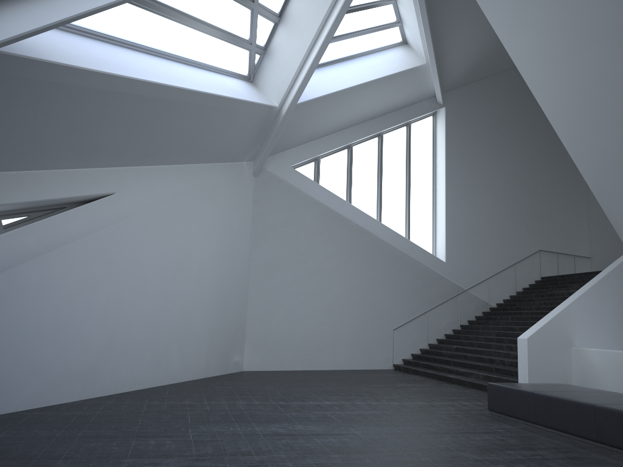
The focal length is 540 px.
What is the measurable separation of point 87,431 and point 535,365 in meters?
8.74

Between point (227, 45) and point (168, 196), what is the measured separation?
3717mm

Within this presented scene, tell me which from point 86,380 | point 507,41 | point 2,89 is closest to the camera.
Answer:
point 2,89

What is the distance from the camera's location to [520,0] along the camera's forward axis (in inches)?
422

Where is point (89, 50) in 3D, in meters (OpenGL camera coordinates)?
(-3.40, 2.80, -8.26)

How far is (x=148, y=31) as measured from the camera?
9.83 metres

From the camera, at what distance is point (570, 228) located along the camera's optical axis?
914 inches

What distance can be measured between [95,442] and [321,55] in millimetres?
9917

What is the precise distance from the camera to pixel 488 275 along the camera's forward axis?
20303 mm

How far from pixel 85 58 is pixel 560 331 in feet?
35.7

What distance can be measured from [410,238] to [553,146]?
879 cm

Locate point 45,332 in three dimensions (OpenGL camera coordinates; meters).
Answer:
(-4.06, -1.51, -8.22)

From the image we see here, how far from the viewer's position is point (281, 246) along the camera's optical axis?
16.0 m

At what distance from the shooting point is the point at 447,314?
19041 mm

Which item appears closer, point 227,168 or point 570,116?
point 570,116

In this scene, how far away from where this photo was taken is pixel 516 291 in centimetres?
2099

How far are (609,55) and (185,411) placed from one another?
32.2ft

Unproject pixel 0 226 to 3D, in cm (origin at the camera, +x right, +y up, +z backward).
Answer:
(-474, 11, -821)

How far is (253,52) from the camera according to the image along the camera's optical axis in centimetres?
1321

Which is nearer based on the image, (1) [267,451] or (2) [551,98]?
(1) [267,451]

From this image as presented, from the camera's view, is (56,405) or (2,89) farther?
(56,405)

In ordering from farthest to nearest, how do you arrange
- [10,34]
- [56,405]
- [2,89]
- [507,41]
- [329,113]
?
[329,113], [507,41], [56,405], [2,89], [10,34]

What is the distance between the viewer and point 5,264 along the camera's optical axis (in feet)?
24.8
